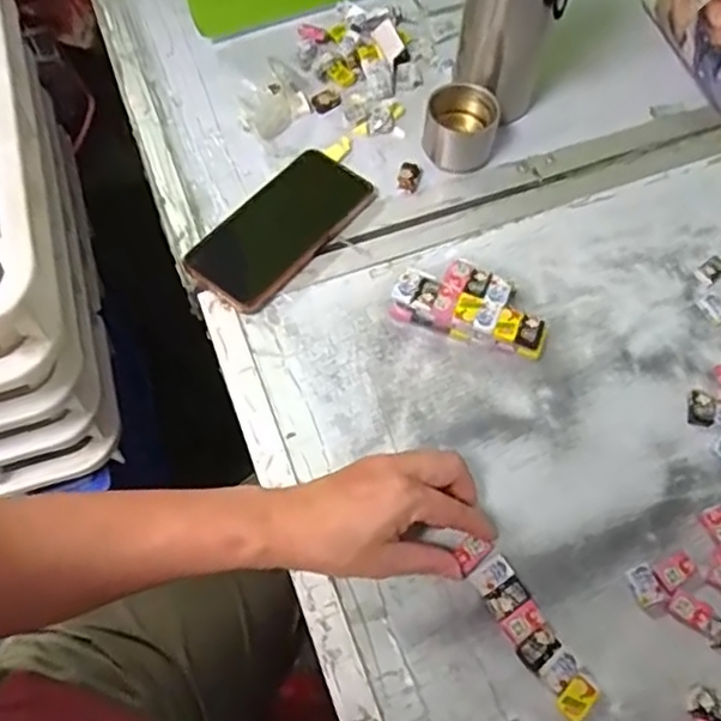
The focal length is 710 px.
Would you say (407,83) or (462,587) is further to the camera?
(407,83)

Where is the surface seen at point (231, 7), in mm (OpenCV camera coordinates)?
(-169, -463, 935)

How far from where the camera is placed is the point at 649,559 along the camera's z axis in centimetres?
48.4

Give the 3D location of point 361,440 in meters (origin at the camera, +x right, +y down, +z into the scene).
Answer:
(0.000, 0.059, 0.526)

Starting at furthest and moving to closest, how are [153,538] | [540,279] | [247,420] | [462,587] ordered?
1. [540,279]
2. [247,420]
3. [462,587]
4. [153,538]

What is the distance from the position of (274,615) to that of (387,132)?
0.44 metres

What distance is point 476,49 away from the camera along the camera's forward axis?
630 mm

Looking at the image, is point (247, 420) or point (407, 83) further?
point (407, 83)

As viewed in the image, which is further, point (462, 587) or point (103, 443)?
point (103, 443)

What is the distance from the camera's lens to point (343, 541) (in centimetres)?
43.3

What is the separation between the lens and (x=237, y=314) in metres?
0.57

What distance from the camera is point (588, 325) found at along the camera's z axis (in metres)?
0.57

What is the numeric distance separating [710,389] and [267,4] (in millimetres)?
759

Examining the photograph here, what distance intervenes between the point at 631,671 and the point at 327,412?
0.878 feet

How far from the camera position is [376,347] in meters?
0.56

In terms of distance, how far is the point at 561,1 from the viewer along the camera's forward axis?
54.9 cm

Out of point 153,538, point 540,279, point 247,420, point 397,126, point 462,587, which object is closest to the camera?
point 153,538

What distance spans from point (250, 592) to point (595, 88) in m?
0.56

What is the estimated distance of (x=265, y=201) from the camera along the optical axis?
0.61 meters

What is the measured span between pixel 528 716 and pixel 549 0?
0.51 m

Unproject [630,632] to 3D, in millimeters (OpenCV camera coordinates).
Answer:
(176, 178, 466)

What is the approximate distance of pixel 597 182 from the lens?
0.64m

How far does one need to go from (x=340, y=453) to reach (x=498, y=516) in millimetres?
121
